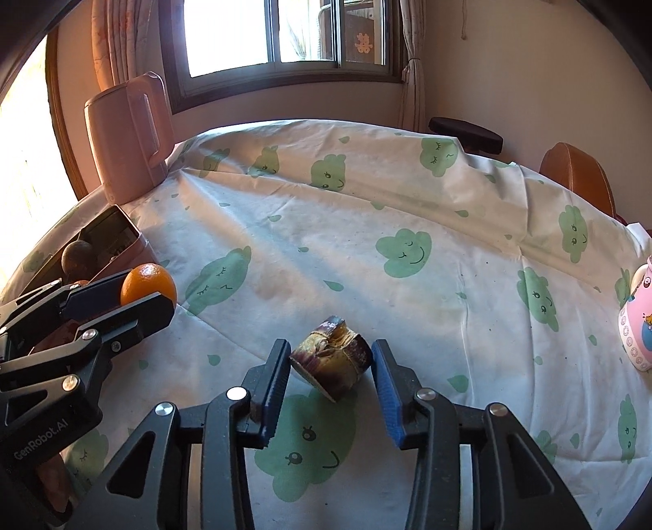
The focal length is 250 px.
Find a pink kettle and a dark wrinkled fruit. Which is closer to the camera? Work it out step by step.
Pink kettle: pixel (146, 115), depth: about 25.9 cm
Dark wrinkled fruit: pixel (333, 356), depth: about 10.2 cm
Compare the depths: 10.2 < 25.9
Closer: dark wrinkled fruit
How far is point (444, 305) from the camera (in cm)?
15.5
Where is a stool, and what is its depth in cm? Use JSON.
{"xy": [476, 138], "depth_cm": 131.3}
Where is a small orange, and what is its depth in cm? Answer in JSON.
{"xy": [148, 278], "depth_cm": 10.7}
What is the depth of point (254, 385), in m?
0.08
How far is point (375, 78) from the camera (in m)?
1.38
